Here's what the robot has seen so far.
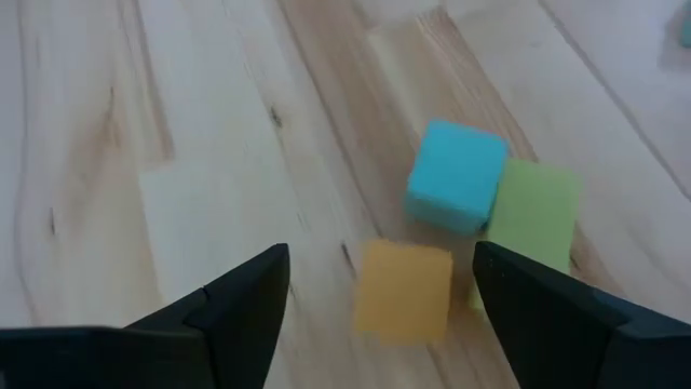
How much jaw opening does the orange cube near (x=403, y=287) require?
29 mm

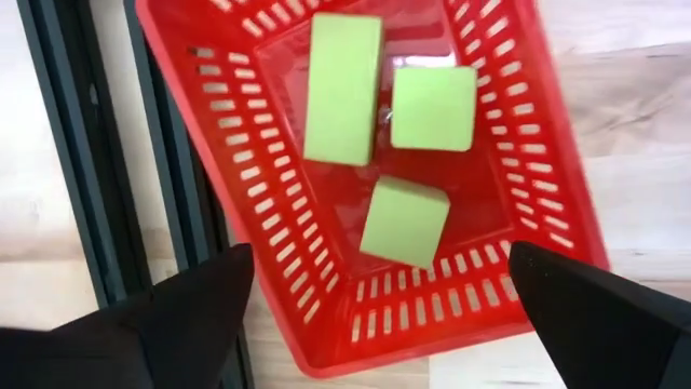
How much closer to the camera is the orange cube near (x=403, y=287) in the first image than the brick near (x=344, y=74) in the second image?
26 mm

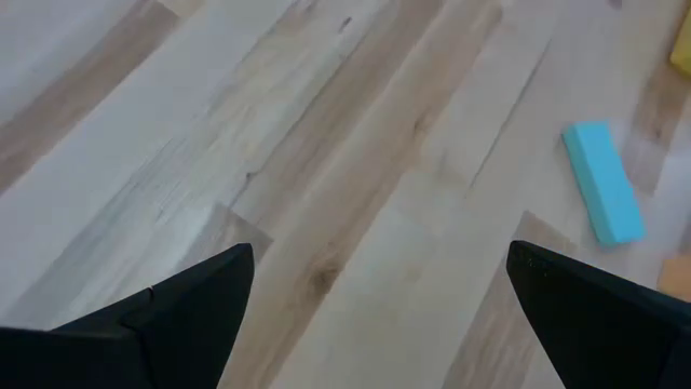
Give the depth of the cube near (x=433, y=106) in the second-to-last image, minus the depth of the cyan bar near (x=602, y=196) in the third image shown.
-121 mm

